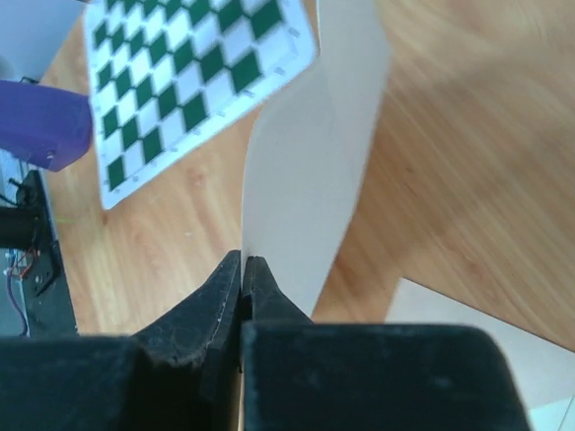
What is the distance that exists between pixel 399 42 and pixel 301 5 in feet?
0.354

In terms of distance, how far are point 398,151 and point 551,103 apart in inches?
3.63

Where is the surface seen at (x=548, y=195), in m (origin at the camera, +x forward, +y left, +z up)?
(0.246, -0.147, 0.011)

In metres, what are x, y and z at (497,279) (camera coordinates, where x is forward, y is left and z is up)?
(0.257, -0.124, -0.038)

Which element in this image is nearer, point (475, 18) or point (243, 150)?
point (475, 18)

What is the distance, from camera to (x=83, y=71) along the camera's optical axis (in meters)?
0.600

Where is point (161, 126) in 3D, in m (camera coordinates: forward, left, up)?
(0.469, 0.143, 0.100)

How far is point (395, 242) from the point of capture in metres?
0.296

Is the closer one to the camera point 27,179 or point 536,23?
point 536,23

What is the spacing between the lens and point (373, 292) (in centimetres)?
30.1

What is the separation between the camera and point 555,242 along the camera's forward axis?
242 mm

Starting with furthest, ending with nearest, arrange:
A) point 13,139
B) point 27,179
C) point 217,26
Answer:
1. point 27,179
2. point 13,139
3. point 217,26

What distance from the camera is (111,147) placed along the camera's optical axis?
527mm

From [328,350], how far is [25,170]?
79.0 centimetres

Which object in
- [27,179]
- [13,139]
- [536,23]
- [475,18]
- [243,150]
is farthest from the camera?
[27,179]

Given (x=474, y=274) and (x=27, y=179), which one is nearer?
(x=474, y=274)

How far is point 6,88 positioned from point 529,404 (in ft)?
2.004

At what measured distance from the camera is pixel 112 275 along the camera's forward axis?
0.494 m

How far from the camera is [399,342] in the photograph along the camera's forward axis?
0.034 metres

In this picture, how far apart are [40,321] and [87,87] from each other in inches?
13.41

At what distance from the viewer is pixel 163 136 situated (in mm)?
465

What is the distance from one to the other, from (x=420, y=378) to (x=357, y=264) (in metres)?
0.282

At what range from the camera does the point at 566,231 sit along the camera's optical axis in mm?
240
